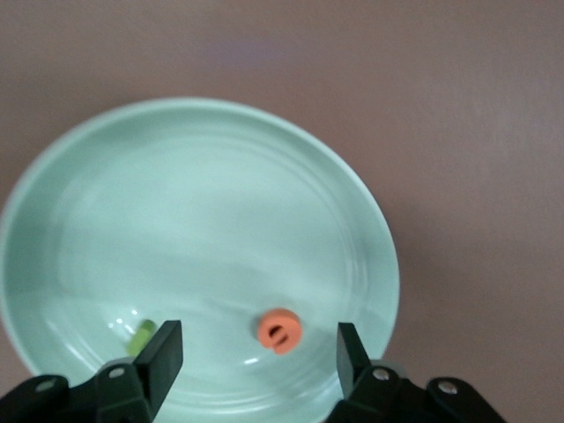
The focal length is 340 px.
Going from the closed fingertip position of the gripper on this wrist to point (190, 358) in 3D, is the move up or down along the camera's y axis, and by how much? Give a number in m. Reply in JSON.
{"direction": "down", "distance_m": 0.026}

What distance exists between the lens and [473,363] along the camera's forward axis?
0.213 metres

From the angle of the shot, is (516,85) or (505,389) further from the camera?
(505,389)

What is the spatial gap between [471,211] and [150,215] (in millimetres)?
171

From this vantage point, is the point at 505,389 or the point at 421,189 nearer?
the point at 421,189

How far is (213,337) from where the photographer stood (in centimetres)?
19.6

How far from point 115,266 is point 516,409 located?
0.268m

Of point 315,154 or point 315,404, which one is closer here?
point 315,154

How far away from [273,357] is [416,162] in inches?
5.36

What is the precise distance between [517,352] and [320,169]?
176mm

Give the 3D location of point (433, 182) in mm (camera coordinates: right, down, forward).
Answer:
(79, -16, 180)

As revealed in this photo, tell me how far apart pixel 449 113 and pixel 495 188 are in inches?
1.93

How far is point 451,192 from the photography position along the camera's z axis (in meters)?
0.182

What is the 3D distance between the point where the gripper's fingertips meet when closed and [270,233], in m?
0.052

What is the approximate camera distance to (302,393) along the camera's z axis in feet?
0.650

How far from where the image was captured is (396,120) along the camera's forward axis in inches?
6.74

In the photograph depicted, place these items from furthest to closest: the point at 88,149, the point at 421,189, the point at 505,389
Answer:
the point at 505,389
the point at 421,189
the point at 88,149

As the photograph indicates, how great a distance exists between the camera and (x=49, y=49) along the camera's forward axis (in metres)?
0.158

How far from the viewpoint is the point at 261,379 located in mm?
203

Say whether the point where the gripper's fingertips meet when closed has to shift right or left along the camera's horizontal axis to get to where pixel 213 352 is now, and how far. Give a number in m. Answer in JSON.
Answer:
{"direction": "left", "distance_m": 0.030}

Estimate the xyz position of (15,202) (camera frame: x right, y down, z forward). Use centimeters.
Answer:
(-12.0, -0.5, 15.1)

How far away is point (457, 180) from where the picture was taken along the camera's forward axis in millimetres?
180

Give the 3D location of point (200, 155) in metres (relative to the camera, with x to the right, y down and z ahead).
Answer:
(-0.041, -0.028, 0.165)

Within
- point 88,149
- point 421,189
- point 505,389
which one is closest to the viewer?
point 88,149

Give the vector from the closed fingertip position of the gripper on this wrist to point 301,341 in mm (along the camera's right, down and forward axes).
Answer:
(21, 14, 32)

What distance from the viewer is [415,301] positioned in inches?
7.85

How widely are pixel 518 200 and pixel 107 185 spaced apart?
216 mm
